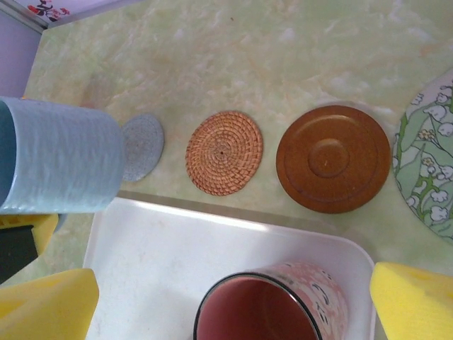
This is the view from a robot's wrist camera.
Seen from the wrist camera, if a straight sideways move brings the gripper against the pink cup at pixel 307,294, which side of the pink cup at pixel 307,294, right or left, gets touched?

Left.

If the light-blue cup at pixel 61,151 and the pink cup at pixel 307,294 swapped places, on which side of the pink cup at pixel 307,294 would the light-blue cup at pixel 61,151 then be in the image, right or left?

Right.

